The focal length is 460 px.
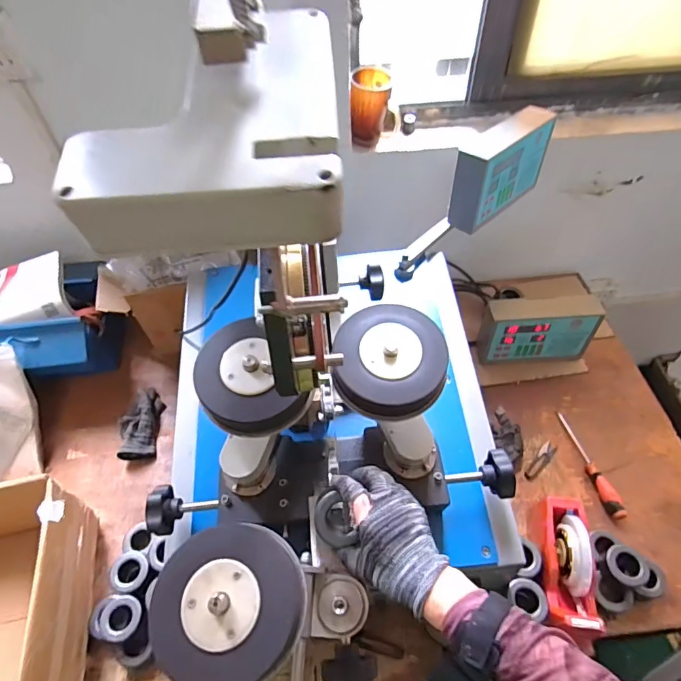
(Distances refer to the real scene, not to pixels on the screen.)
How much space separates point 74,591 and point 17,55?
2.729 feet

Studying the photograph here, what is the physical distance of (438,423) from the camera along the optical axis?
0.729 metres

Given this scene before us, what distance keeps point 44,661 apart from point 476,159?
0.954 m

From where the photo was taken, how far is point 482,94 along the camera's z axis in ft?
2.939

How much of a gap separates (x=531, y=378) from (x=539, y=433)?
0.438 ft

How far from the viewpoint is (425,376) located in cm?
50.9

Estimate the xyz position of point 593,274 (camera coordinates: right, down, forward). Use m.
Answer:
(0.673, -0.177, 1.213)

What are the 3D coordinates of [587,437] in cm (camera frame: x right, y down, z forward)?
(49.3, 19.3, 90.9)

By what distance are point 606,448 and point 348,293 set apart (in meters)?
0.604

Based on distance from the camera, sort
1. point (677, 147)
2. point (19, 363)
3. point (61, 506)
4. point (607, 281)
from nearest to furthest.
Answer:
point (61, 506)
point (19, 363)
point (677, 147)
point (607, 281)

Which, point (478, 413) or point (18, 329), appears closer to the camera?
point (478, 413)

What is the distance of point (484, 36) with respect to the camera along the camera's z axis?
82.3 centimetres

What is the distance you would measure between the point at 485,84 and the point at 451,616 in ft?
2.954

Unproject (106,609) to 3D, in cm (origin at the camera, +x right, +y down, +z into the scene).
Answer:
(-35.7, 41.1, 69.6)

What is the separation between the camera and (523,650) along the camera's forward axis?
0.364 metres

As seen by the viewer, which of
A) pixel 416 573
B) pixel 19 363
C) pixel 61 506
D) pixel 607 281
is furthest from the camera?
pixel 607 281

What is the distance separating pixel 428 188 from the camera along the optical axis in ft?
3.038

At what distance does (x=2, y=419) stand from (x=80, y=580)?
37.2 centimetres

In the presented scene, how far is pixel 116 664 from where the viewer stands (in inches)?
27.71

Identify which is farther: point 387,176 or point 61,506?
point 387,176

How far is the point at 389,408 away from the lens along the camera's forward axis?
51.0 centimetres

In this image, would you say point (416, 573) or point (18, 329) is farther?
point (18, 329)

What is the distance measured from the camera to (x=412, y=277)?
0.849 meters
